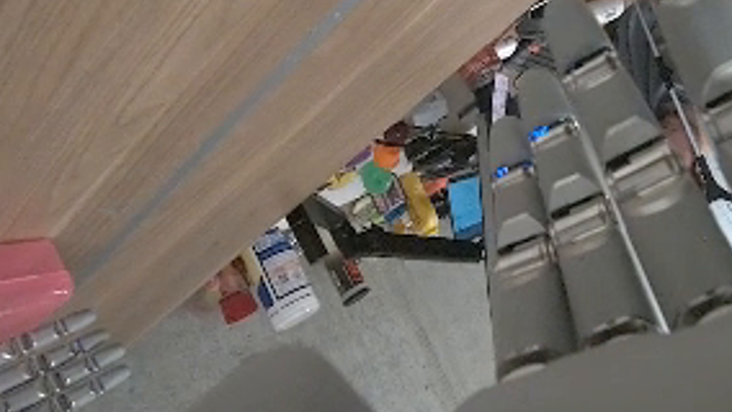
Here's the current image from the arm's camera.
The direct distance between the surface at 235,305 and the surface at 215,202 works out to 0.7 meters.
From the viewpoint of this photo, the surface at 442,325 is 2.1 meters away.
The depth of the surface at 452,104 is 1.3 meters.
Looking through the camera, the surface at 351,42 is about 0.5 meters away.
Comparing the surface at 215,202 and the surface at 235,305, the more distant object is the surface at 235,305.
From the surface at 442,325 to the surface at 413,199 it is 0.7 meters.
Looking at the surface at 341,63 and the surface at 413,199, the camera sits closer to the surface at 341,63.
